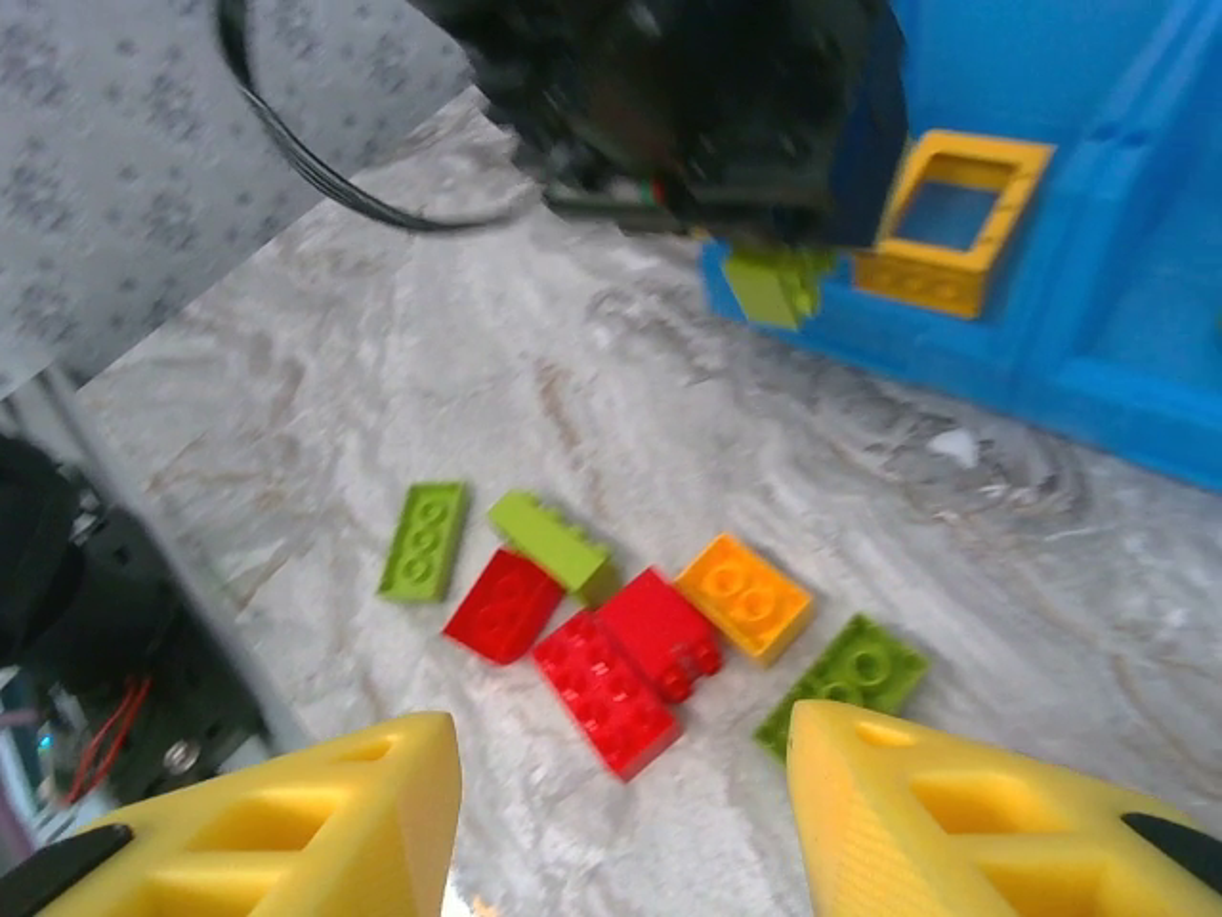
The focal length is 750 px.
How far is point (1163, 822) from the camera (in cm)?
6.2
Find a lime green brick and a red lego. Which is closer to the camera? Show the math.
Lime green brick: pixel (417, 572), depth: about 36.6 cm
Red lego: pixel (631, 726), depth: about 28.7 cm
Depths: 28.7 < 36.6
Answer: red lego
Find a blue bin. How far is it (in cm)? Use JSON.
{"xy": [1110, 258], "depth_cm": 26.4}
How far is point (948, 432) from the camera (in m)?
0.341
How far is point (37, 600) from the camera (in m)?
0.310
